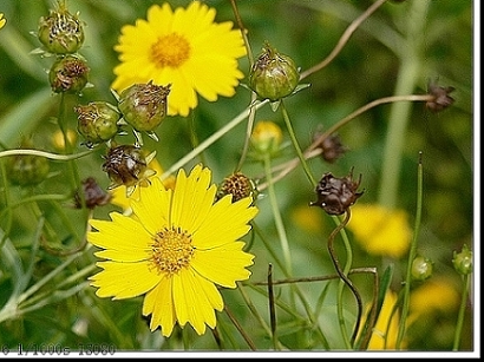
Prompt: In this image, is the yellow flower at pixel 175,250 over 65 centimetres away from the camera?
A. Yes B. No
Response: B

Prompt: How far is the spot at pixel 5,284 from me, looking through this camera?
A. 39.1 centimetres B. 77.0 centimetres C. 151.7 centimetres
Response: A

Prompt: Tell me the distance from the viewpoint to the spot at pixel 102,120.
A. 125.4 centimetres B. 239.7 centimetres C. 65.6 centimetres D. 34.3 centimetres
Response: D

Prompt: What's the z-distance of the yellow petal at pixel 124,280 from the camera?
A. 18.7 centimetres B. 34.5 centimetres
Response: B

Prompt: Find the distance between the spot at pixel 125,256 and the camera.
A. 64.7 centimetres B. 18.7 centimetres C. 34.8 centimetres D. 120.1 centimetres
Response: C

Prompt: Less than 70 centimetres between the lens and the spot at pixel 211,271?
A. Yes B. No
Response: A

